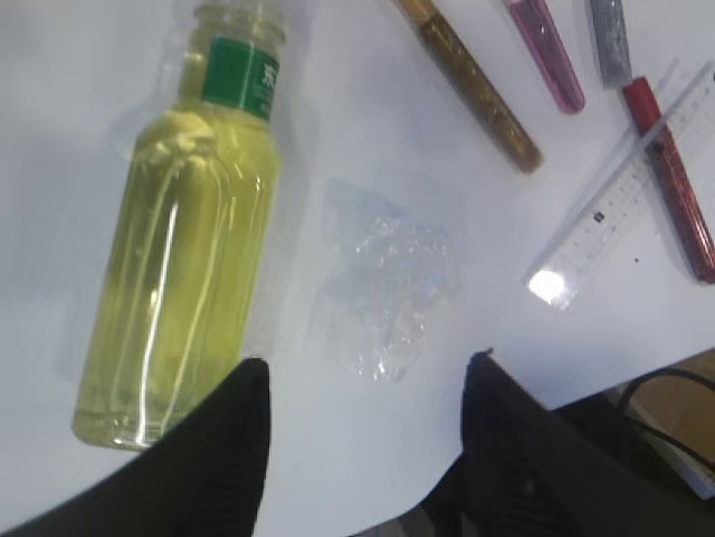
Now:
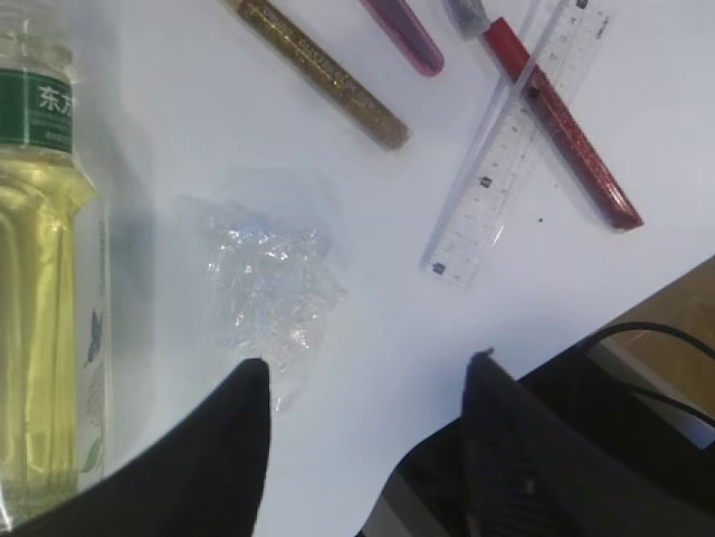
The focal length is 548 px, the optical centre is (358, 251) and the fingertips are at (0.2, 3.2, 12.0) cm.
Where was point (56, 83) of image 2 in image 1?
[271, 62]
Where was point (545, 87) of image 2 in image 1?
[669, 146]
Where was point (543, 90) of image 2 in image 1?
[667, 147]
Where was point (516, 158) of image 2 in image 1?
[629, 201]
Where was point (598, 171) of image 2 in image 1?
[698, 228]
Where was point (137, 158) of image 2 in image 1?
[305, 139]
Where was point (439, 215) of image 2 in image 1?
[550, 238]
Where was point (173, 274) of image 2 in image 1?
[312, 245]
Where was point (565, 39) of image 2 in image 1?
[697, 106]
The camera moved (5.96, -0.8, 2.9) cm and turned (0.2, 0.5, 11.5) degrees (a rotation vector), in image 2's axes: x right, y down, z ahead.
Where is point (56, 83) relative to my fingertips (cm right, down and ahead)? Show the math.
In image 1: (271, 62)
Lens distortion: small
Without the rotation = (271, 62) rotated by (-0.2, -0.5, -11.5) degrees = (230, 85)
Shift in x = 230 - 56 = 174 px
Pixels from centre = 230 - 358 = -128 px
Depth = (focal length * move right - pixels from centre * move ahead) / shift = (548 * 5.96 - (-128) * 2.9) / 174 = (3266.08 - (-371.2)) / 174 = 3637.28 / 174 = 20.9 cm
Right of the camera ~ -11.4 cm
Down from the camera ~ -6.3 cm
Offset = (right, down, depth) - fingertips = (-11.4, -6.3, 20.9) - (0.2, 3.2, 12.0) = (-11.6, -9.5, 8.9) cm
Between the fingers? no
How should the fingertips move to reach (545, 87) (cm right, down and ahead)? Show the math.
In image 1: (669, 146)
Lens distortion: small
Without the rotation = (669, 146) rotated by (-0.2, -0.5, -11.5) degrees = (636, 89)
Shift in x = 636 - 545 = 91 px
Pixels from centre = 636 - 358 = 278 px
Depth = (focal length * move right - pixels from centre * move ahead) / shift = (548 * 5.96 - 278 * 2.9) / 91 = (3266.08 - 806.2) / 91 = 2459.88 / 91 = 27.0 cm
Right of the camera = (x - centre x) * depth / focal length = (545 - 358) * 27.0 / 548 = 9.2 cm
Down from the camera = (y - centre y) * depth / focal length = (87 - 251) * 27.0 / 548 = -8.1 cm
Offset = (right, down, depth) - fingertips = (9.2, -8.1, 27.0) - (0.2, 3.2, 12.0) = (9.0, -11.3, 15.0) cm
Between the fingers? no
